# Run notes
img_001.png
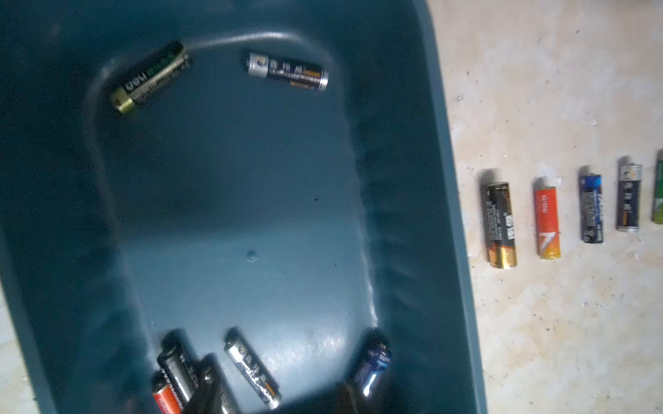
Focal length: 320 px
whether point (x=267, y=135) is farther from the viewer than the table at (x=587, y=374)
Nope.
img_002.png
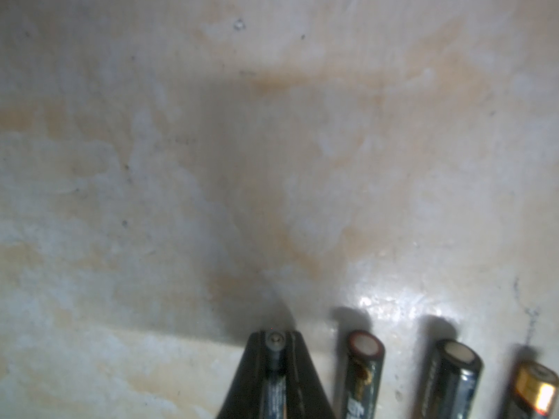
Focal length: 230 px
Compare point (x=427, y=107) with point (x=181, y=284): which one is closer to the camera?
Point (x=427, y=107).
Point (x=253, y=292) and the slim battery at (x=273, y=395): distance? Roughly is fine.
About 3cm.
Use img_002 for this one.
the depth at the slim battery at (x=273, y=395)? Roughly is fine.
About 8cm.
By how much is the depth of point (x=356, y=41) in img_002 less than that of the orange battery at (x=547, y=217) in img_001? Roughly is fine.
15cm.
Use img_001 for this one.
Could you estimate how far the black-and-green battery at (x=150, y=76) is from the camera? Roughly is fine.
About 15cm.
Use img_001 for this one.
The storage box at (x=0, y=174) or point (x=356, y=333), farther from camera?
Point (x=356, y=333).
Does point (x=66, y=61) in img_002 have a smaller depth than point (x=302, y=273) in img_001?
Yep.
